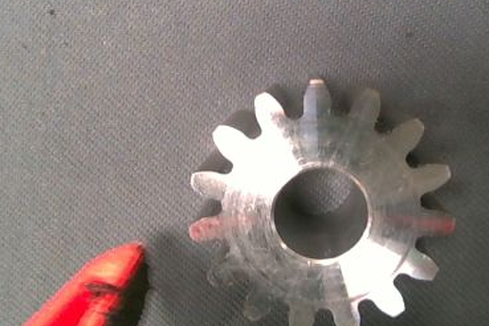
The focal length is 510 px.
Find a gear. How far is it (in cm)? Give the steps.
Pixel: (329, 143)
Edge pixels: (248, 280), (408, 121)
Span in pixels = √((408 − 248)² + (280 − 121)²) = 226 px
Real span ≈ 3.8 cm
Distance = focal length × real span ÷ span in pixels = 510 × 3.8 ÷ 226 = 8.6 cm
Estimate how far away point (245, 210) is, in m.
0.086
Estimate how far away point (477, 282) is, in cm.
10.9
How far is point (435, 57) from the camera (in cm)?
10.3
